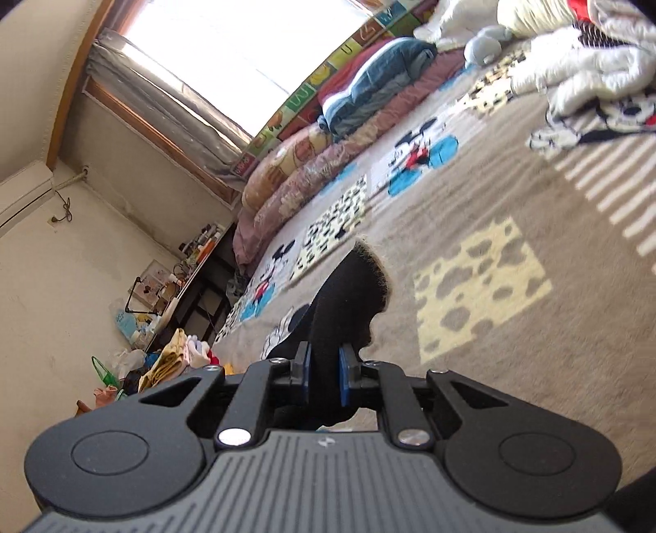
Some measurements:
In the depth comparison of point (115,78) and point (135,259), the closer one is point (115,78).
With point (451,87) set to zero depth, point (84,354) sits at 2 feet.
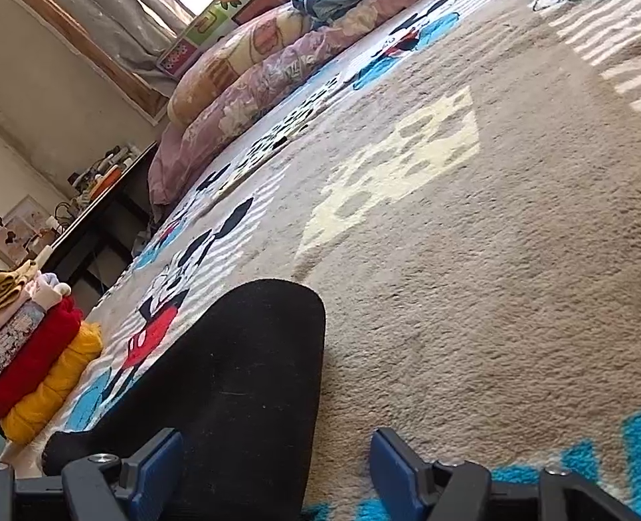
In the depth comparison of point (550,383) and point (105,216), the closer one is point (550,383).
